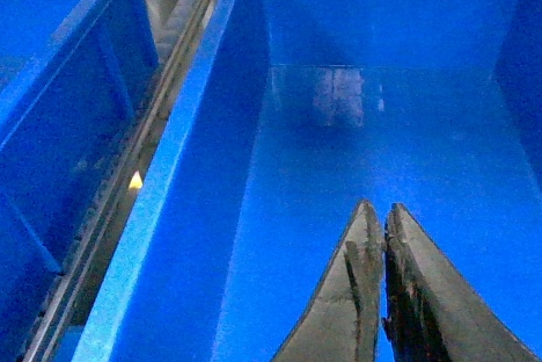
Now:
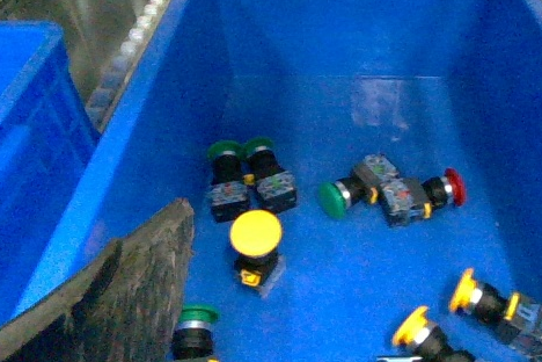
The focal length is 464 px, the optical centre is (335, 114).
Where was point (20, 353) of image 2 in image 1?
on the gripper
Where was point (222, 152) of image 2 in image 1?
moved
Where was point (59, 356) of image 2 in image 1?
on the gripper
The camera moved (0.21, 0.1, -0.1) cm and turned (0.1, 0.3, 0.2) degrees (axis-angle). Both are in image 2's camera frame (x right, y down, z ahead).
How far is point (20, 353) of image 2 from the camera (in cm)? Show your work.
In image 1: it moves with the camera, so can't triangulate
Estimated depth ≈ 6.0 cm
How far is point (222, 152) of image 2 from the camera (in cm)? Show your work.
In image 1: it moved, so can't triangulate
Estimated depth ≈ 48.6 cm
